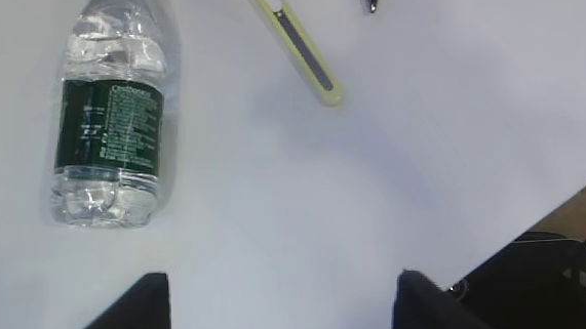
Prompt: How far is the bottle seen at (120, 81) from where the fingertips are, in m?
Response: Around 0.213 m to the bottle seen at (120, 81).

